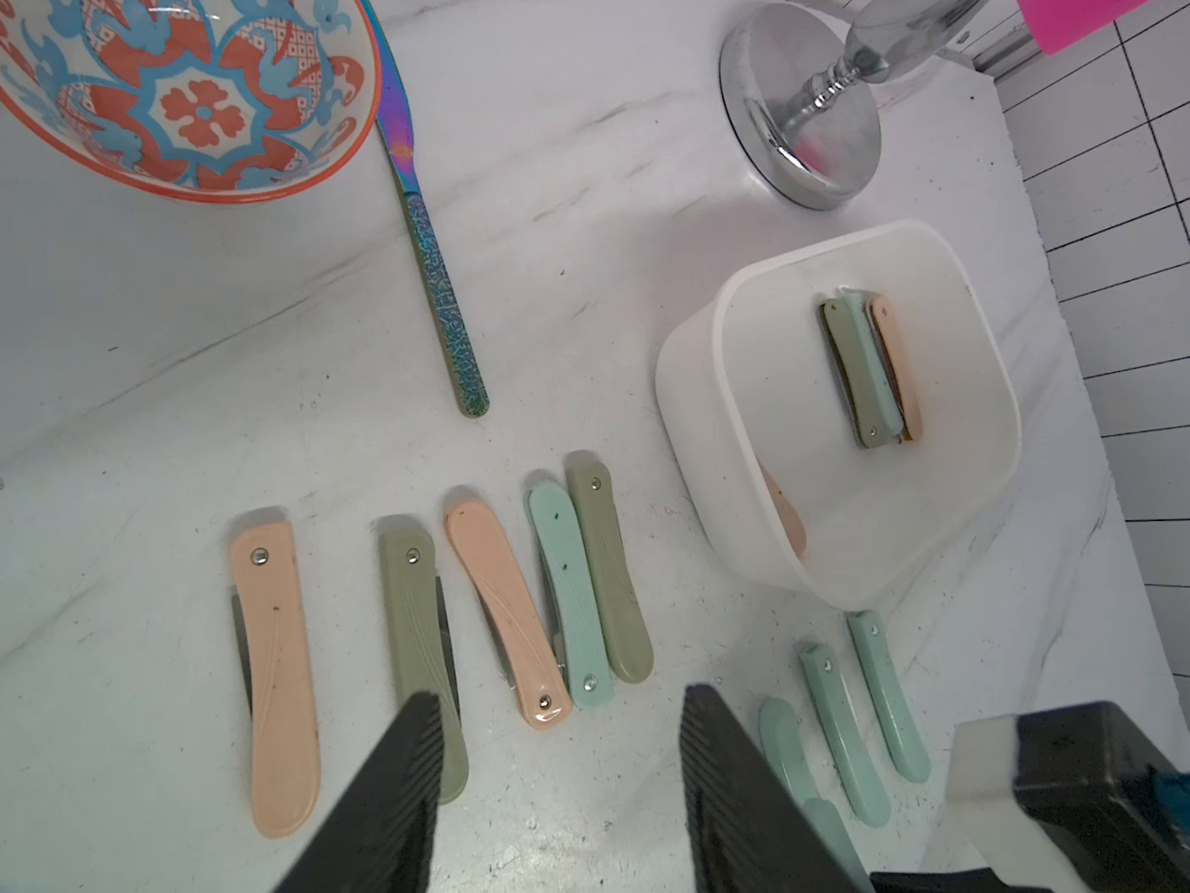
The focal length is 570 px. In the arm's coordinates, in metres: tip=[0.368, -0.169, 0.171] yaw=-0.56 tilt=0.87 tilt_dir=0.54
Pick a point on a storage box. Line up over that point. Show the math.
Storage box: pixel (683, 407)
Going straight down, the gripper lands at: (541, 712)
Gap right in the picture: about 0.146 m
Gap up in the picture: about 0.094 m
Picture right, in the arm's axes = (cos(yaw), sin(yaw)) = (cos(-0.56), sin(-0.56)) = (0.847, -0.531)
Picture up, in the arm's axes = (-sin(yaw), cos(yaw)) = (0.531, 0.847)
Move = gap right * picture right + gap up * picture up = 0.146 * (0.847, -0.531) + 0.094 * (0.531, 0.847) = (0.174, 0.002) m
Target = tip + move = (0.368, -0.169) + (0.174, 0.002) = (0.542, -0.167) m
Length of the move = sqrt(0.174^2 + 0.002^2) = 0.174 m
Lined up to begin with (within 0.02 m)? 0.174 >= 0.02, so no
